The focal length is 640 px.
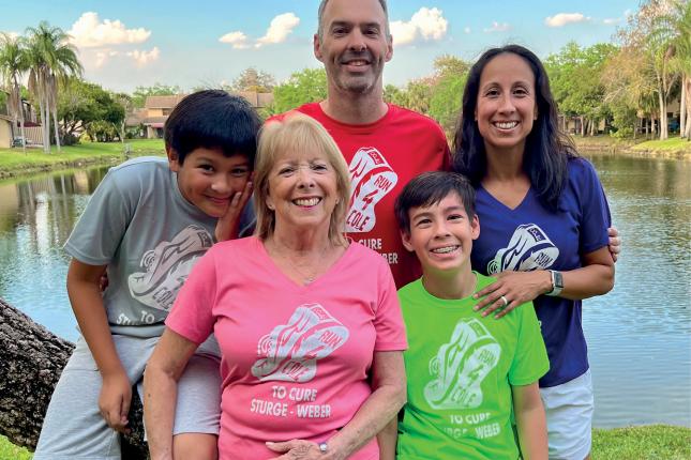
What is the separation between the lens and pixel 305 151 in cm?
222

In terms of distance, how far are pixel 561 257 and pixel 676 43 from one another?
49.0 meters

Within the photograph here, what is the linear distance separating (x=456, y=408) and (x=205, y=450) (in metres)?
0.93

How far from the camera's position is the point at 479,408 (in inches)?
94.2

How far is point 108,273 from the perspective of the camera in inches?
101

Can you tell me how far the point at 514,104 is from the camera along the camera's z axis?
9.05 ft

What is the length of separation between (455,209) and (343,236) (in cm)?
50

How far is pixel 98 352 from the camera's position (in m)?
2.40

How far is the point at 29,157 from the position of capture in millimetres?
42562

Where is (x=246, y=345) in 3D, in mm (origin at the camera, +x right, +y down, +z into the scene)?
(-320, 374, 2064)

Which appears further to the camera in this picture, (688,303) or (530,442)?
(688,303)

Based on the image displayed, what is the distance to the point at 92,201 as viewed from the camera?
2.40m

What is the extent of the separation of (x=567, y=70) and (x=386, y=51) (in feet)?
212

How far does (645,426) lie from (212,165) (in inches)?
207

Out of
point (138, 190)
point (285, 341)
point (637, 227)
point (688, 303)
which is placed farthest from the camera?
point (637, 227)

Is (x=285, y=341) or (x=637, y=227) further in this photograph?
(x=637, y=227)

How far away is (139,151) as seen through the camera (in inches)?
2174

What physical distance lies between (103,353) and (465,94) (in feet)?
6.32

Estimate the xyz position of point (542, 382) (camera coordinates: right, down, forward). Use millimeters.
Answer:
(849, 657, 2738)

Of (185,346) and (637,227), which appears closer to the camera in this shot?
(185,346)

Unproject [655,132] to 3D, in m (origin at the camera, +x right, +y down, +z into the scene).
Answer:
(25.14, -7.96, 51.62)

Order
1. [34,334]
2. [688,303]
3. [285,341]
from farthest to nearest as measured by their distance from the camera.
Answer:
[688,303] > [34,334] > [285,341]

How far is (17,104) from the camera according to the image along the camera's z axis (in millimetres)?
51938
